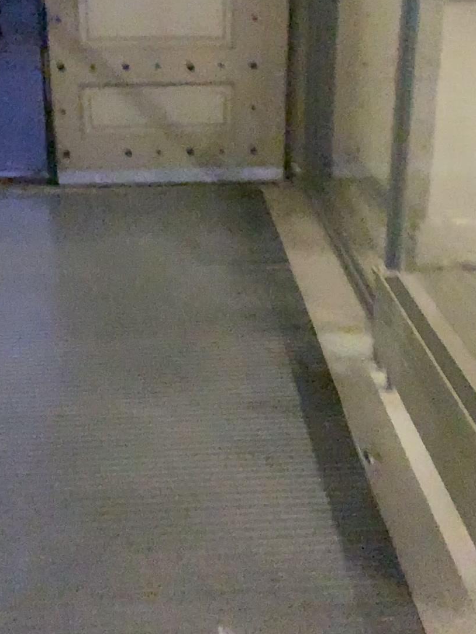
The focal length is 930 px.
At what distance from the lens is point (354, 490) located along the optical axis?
2.63 meters

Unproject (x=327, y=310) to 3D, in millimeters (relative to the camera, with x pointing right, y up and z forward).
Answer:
(346, 26, 3622)

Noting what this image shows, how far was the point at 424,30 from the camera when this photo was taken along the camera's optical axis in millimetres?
3866

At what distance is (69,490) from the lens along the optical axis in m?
2.61

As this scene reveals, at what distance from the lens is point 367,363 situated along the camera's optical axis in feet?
10.7

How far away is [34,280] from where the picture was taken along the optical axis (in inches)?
153

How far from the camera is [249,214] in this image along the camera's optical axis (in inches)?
182

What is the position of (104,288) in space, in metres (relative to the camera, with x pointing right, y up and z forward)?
(-0.55, 0.12, 3.82)

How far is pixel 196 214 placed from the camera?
4.62 m

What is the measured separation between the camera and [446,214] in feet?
13.9

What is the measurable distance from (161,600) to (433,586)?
0.64 m

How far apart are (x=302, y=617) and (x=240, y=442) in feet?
2.36

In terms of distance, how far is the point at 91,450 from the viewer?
2.78 m

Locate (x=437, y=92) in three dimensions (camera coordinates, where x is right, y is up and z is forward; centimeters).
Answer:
(87, 98, 400)
